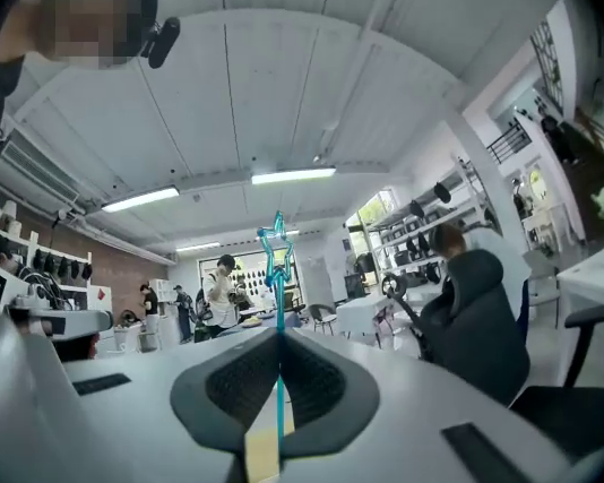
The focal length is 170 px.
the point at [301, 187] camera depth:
3.25 m
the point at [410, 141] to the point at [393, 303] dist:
2.64 m
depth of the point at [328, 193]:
3.75 m
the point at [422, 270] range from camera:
2.54 m
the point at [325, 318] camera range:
2.93 m
